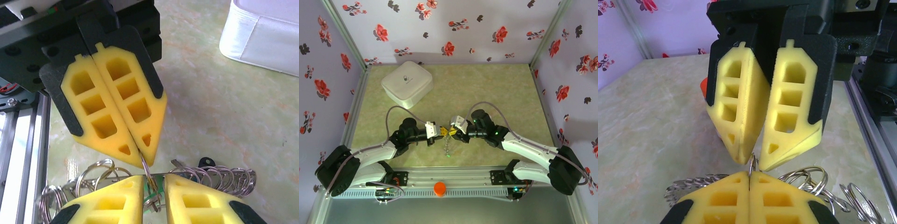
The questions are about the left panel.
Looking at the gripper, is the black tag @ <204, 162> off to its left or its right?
Easy: right.
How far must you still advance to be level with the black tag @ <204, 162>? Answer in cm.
Close to 12.4 centimetres.
